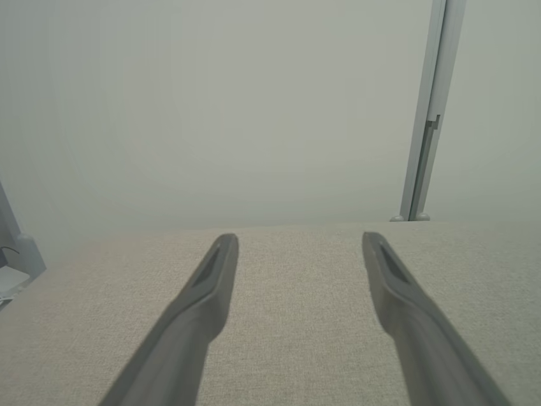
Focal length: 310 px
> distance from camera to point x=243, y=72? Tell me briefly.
24.5 inches.
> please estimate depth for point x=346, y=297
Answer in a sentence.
Point x=346, y=297 sits about 13.3 inches away.
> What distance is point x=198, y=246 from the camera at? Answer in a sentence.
It's roughly 18.6 inches from the lens.
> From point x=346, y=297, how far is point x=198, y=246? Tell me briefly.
Roughly 9.2 inches.
